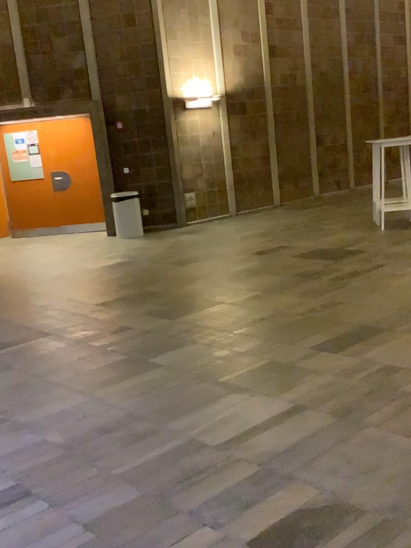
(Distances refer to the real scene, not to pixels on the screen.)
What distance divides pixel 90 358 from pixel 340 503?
2515 mm

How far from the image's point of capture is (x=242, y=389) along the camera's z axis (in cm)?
386

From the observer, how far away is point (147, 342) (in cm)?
492

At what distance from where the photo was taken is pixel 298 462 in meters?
2.93

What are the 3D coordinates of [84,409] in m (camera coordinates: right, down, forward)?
(-0.68, 0.77, 3.81)

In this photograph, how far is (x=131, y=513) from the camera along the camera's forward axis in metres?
2.66

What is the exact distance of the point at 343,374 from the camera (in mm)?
3914

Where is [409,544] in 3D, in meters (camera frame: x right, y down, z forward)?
(0.70, 0.93, 2.27)

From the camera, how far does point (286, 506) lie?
2591 millimetres

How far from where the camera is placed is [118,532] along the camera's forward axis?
254cm

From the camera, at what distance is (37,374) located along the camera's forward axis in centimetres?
447

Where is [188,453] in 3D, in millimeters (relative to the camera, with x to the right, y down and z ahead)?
(-79, 839, 3137)

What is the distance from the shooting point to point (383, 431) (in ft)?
10.3
